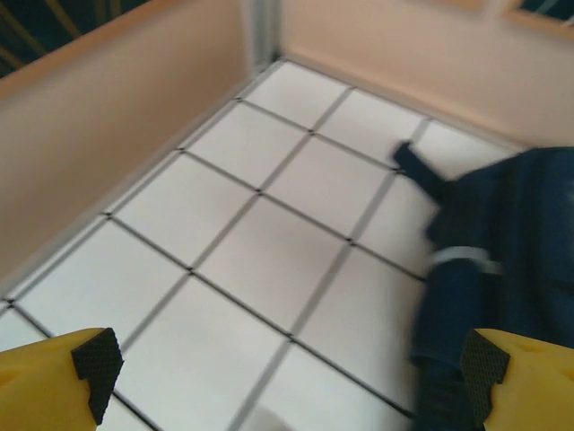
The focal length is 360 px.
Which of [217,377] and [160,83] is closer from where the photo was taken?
[217,377]

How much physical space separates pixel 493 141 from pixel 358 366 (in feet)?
0.97

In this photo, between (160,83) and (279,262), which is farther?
(160,83)

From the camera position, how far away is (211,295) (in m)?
0.29

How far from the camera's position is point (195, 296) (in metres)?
0.28

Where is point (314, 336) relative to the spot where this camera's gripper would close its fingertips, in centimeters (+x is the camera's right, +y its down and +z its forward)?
(2.1, 5.6, 17.6)

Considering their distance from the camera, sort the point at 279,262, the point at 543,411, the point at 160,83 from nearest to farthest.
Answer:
the point at 543,411 < the point at 279,262 < the point at 160,83

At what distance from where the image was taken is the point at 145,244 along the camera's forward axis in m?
0.31

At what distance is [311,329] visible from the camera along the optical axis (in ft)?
0.90

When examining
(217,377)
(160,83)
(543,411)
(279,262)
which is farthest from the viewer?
(160,83)

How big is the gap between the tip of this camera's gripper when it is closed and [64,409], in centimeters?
5.2

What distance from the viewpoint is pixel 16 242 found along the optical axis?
0.966ft

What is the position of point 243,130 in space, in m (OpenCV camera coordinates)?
(-0.046, -0.096, 0.394)

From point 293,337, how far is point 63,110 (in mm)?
267

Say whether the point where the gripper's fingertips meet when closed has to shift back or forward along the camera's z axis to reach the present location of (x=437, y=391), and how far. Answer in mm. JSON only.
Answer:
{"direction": "forward", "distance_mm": 119}

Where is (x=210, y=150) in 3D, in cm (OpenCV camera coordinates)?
(-7.9, -7.1, 37.6)

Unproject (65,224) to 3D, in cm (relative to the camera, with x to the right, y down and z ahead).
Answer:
(-20.1, 0.6, 32.0)

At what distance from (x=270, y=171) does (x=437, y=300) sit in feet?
0.65

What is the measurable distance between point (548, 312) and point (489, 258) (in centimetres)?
4.9

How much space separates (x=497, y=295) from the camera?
0.23m

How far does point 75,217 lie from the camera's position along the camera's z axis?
1.067 feet

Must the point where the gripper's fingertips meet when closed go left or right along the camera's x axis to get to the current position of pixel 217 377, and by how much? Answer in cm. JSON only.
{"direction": "left", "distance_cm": 5.0}

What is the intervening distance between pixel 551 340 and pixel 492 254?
0.06m

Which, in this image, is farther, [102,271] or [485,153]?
[485,153]

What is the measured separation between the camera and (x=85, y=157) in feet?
1.07

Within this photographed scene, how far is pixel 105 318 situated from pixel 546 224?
0.33 metres

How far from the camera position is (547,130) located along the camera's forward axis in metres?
0.38
